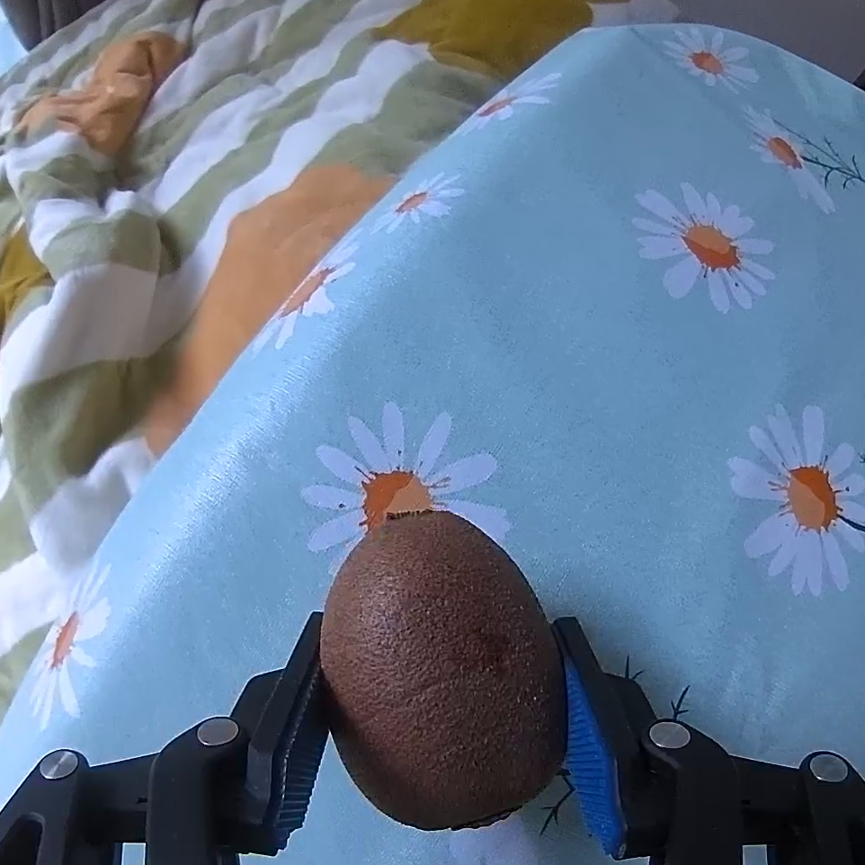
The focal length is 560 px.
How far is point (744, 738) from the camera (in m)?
0.133
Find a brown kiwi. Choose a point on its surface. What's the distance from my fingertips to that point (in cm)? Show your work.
Where the fingertips would meet: pixel (444, 632), depth ≈ 13.1 cm
Brown kiwi: pixel (437, 641), depth ≈ 9.2 cm
Forward = object depth − fingertip depth = 9.2 − 13.1 = -3.9 cm
Right of the fingertips ≈ -0.1 cm
Down from the fingertips ≈ -0.8 cm
Straight-line distance = √(forward² + right² + down²) = √((-3.9)² + (-0.1)² + (-0.8)²) = 4.0 cm
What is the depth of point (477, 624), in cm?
9.5
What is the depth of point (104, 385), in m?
0.298
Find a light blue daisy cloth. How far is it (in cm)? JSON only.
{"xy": [781, 409], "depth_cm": 16.0}
